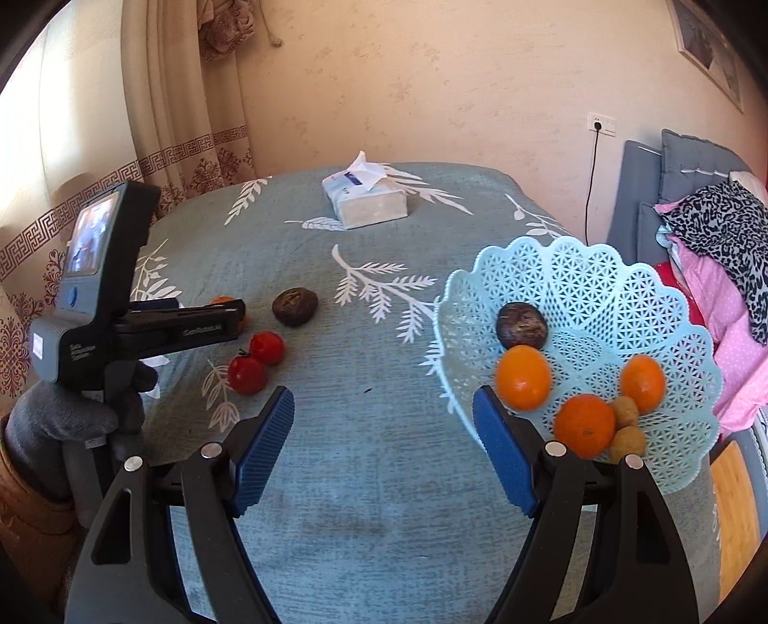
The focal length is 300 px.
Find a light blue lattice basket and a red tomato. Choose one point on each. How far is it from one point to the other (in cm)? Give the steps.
Light blue lattice basket: pixel (606, 310), depth ≈ 20.2 cm
Red tomato: pixel (268, 347), depth ≈ 21.3 cm
Offset across the image ≈ 28.3 cm
Depth offset = 21.3 - 20.2 = 1.1 cm
Straight-line distance = √(offset across the image² + depth offset²) = √(28.3² + 1.1²) = 28.3 cm
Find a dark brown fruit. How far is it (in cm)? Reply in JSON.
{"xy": [521, 323], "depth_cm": 19.2}
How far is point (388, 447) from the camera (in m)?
0.17
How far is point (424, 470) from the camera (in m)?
0.15
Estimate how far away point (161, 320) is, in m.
0.13
